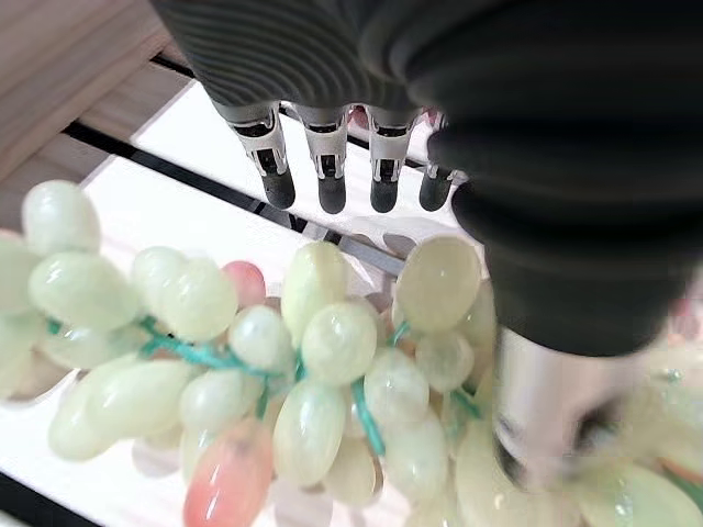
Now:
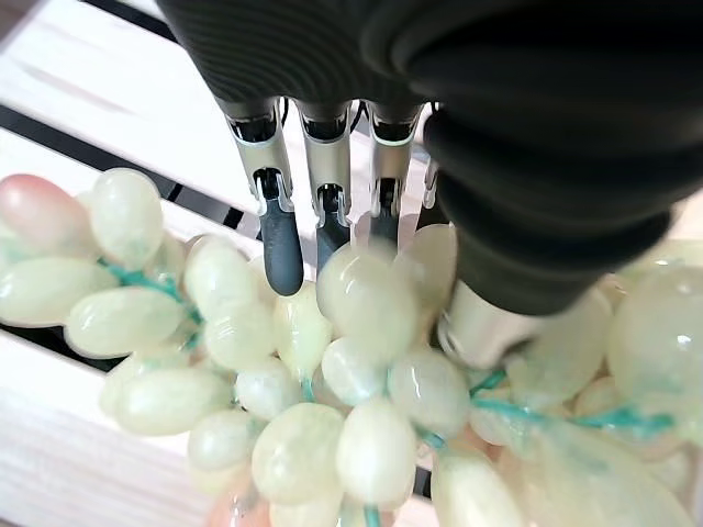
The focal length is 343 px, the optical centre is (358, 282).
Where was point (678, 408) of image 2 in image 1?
out of view
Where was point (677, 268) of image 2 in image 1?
out of view
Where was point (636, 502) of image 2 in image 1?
out of view
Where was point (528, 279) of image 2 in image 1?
on the gripper
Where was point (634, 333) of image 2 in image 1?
out of view
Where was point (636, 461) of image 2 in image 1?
out of view
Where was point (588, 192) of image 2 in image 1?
on the gripper
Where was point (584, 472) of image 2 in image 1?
out of view
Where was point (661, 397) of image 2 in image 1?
out of view
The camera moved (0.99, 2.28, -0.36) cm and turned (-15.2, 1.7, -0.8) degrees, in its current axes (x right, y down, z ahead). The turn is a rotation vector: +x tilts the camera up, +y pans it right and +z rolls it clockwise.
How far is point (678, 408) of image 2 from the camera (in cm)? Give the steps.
In image 1: out of view, so can't triangulate
Estimated depth ≈ 8.5 cm
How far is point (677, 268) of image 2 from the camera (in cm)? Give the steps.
In image 1: out of view, so can't triangulate
Estimated depth ≈ 9.1 cm
